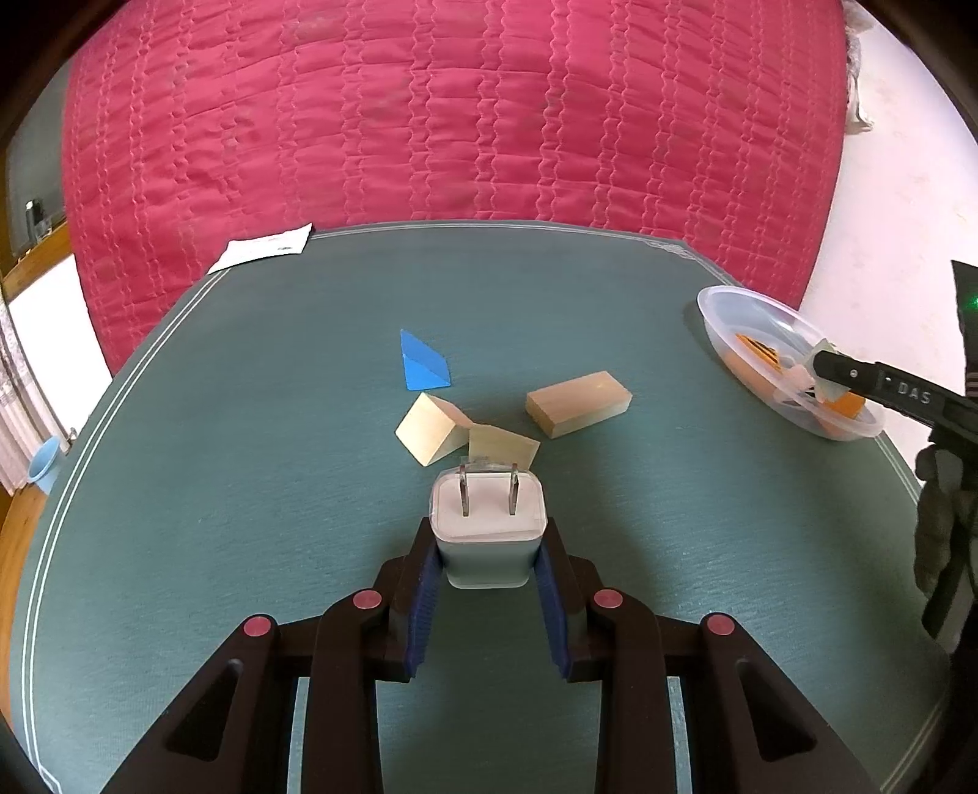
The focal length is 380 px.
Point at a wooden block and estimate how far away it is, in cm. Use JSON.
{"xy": [568, 406], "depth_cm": 20.2}
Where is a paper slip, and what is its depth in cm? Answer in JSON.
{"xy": [290, 240], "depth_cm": 42.6}
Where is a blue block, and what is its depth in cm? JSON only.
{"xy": [426, 371], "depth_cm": 21.4}
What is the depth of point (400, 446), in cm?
19.2
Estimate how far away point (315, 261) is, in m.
0.381
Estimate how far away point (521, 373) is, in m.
0.243
